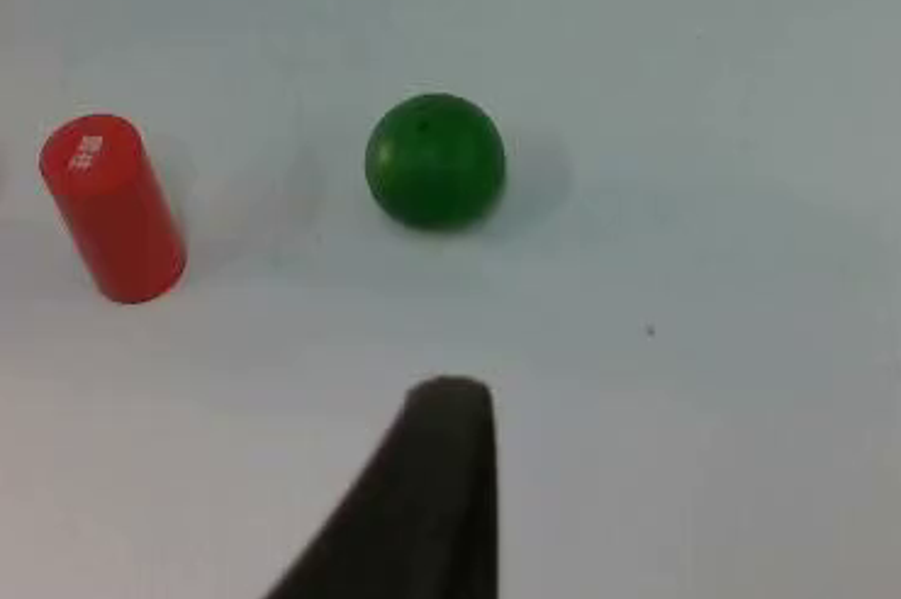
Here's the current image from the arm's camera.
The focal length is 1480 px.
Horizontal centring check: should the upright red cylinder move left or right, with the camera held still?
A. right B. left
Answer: A. right
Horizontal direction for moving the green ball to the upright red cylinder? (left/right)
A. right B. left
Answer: B. left
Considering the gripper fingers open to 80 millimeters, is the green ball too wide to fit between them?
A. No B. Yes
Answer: A. No
